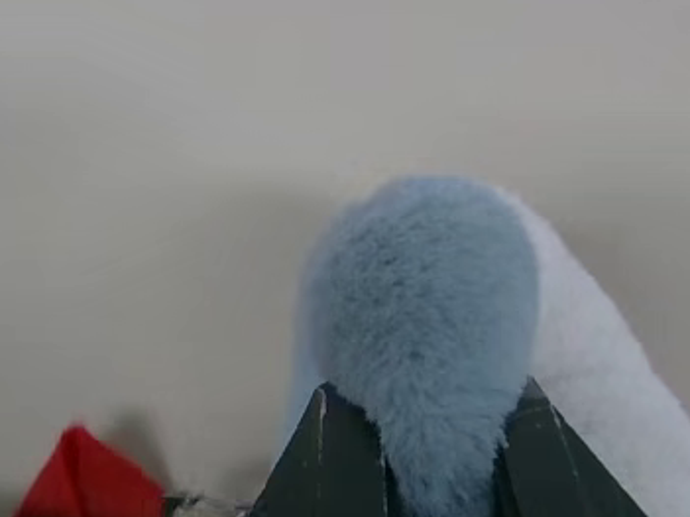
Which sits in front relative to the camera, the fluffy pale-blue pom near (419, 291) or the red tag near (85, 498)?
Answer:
the fluffy pale-blue pom
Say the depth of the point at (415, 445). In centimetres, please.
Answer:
7.3 centimetres
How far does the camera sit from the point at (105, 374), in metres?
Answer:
0.152 metres
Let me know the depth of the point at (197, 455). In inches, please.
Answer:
5.6 inches
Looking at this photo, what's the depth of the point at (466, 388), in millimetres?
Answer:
76 millimetres
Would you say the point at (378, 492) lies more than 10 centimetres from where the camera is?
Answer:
no
